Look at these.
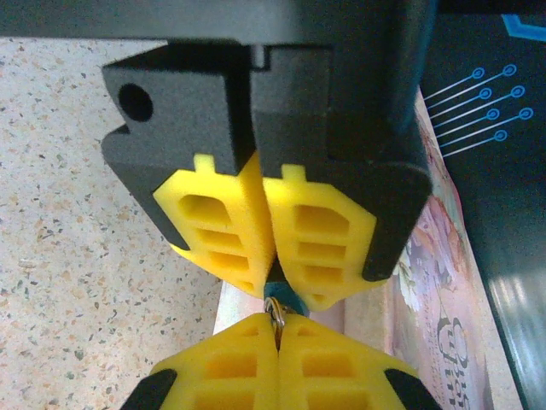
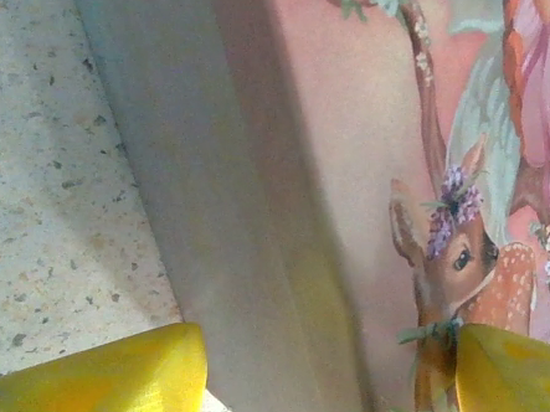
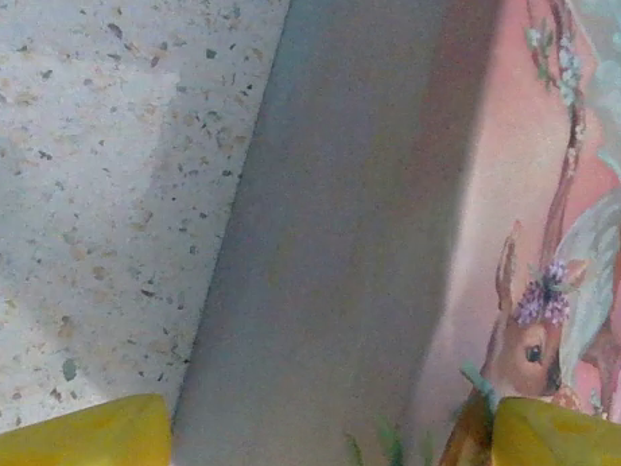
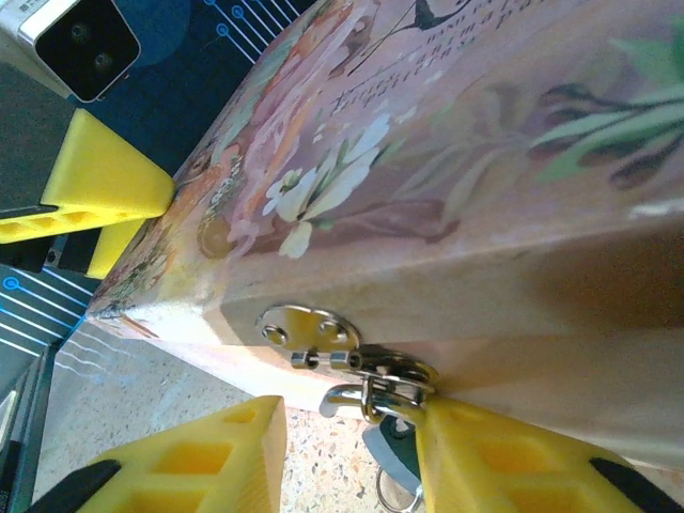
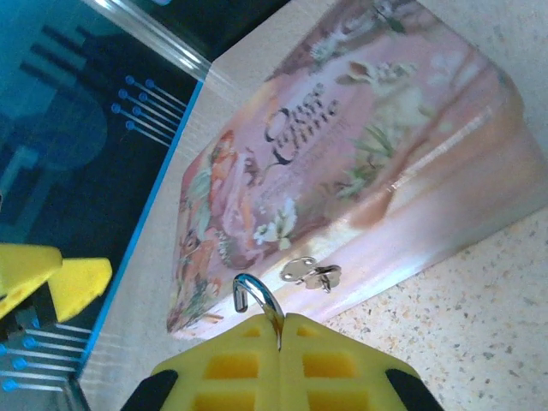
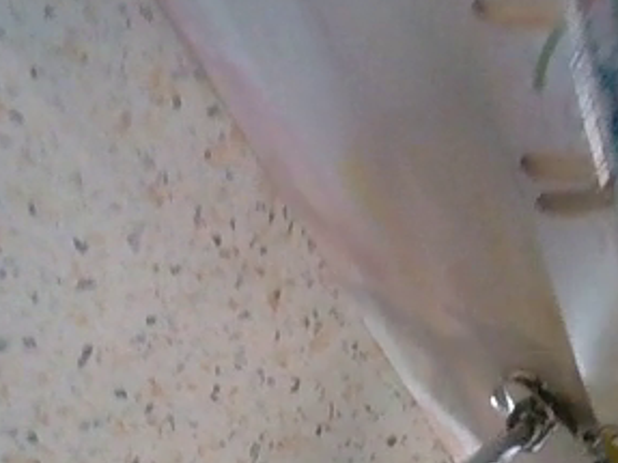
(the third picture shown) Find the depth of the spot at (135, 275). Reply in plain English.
It's roughly 5.5 in from the lens.

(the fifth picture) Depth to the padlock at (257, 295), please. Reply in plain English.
Depth: 3.7 in.

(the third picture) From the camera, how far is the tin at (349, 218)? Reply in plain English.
About 4.1 in.

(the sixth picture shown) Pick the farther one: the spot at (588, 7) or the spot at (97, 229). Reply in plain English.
The spot at (97, 229) lies farther out.

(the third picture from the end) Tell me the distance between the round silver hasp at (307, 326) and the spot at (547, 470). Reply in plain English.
Close to 1.7 in.

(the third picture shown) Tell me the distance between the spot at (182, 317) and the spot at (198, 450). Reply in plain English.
1.4 in

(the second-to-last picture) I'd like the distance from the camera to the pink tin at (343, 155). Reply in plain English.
Roughly 6.8 in from the viewpoint.

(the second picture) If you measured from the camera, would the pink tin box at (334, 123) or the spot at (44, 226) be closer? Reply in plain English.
The nearer one is the pink tin box at (334, 123).

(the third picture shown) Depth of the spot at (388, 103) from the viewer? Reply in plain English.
About 4.0 in.

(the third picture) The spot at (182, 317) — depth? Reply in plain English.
Around 5.9 in.

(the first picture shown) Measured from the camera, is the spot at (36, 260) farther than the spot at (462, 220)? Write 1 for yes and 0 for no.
0

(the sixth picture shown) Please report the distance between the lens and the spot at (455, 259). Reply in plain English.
Roughly 5.7 in.

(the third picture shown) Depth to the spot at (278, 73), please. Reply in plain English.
That's 5.9 in.

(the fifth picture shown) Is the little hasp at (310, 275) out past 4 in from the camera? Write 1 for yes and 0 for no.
1

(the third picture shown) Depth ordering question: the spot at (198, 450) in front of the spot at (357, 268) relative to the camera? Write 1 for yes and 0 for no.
0

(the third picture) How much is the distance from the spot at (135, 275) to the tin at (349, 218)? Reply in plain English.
About 2.6 in, straight-line.

